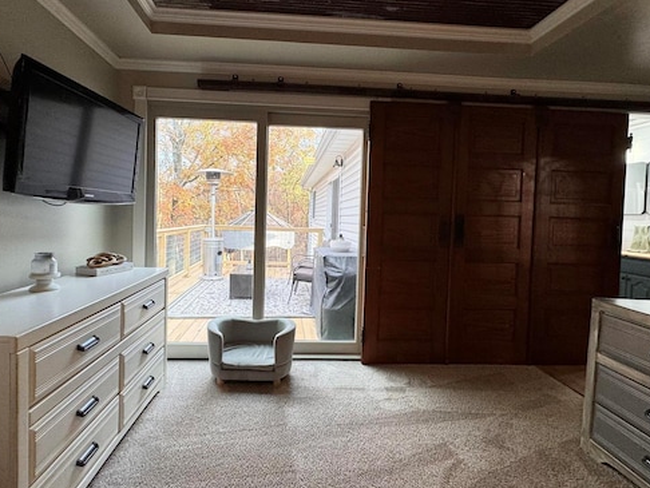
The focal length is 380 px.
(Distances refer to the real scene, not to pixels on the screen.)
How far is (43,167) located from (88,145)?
1.27 feet

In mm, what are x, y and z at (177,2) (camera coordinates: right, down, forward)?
(-930, -1521, 2223)

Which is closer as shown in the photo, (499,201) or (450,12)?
(450,12)

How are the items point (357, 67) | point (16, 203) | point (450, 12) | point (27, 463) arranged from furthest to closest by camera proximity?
point (357, 67) > point (450, 12) > point (16, 203) > point (27, 463)

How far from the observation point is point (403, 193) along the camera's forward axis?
10.3 ft

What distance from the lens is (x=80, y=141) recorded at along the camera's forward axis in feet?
6.39

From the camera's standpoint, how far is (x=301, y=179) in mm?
3389

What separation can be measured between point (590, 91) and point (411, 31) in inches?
74.0

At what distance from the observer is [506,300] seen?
3.33 m

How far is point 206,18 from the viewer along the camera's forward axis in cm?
236

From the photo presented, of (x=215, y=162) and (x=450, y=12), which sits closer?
(x=450, y=12)

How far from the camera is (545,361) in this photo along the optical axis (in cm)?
340

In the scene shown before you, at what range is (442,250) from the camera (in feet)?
10.6

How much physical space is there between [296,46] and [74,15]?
1387mm

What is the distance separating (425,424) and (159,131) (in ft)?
9.51

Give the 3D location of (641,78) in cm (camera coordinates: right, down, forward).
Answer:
(257, -136, 318)

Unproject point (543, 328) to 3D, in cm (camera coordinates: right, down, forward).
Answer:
(186, 71, 340)

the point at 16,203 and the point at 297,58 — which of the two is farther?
the point at 297,58

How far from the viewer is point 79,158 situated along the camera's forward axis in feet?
6.42

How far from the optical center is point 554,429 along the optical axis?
2393 mm

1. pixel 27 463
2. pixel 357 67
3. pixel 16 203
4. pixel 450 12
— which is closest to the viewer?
pixel 27 463

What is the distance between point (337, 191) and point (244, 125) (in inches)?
50.8

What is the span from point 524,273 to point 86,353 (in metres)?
3.24
